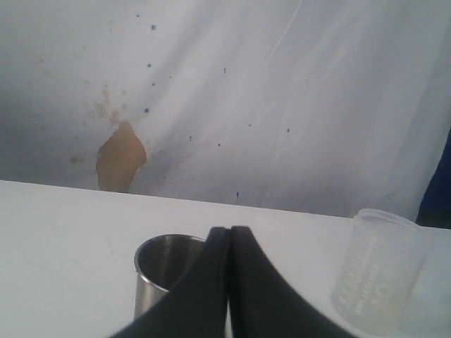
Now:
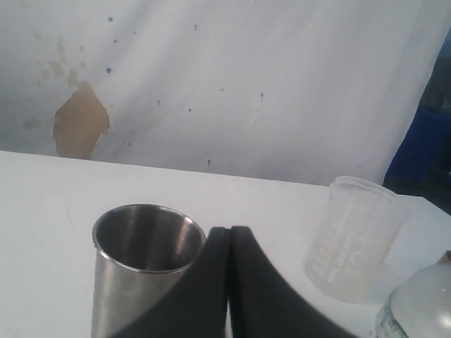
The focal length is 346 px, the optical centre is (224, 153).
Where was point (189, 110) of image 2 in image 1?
[219, 145]
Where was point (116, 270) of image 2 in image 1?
[155, 293]
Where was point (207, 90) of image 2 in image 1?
[236, 126]
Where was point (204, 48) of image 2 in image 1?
[233, 88]
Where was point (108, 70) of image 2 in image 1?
[146, 110]
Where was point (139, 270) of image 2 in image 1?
hidden
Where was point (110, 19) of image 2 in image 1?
[149, 65]
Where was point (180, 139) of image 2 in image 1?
[211, 172]
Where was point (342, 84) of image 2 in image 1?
[367, 118]
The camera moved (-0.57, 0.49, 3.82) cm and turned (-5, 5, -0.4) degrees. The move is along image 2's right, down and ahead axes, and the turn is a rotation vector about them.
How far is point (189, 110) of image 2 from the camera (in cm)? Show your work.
In image 1: (219, 145)
Lens distortion: small
With the camera's turn undone = (219, 145) rotated by (5, -5, 0.4) degrees = (189, 114)
Parallax in y = 114 - 110 = 4 px, too small to triangulate
Estimated depth ≈ 77.3 cm
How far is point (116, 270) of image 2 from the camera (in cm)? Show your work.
In image 1: (155, 293)
Lens distortion: small
With the camera's turn undone = (155, 293) rotated by (5, -5, 0.4) degrees = (125, 261)
Parallax in x = 125 - 116 = 9 px, too small to triangulate
Estimated depth ≈ 23.4 cm
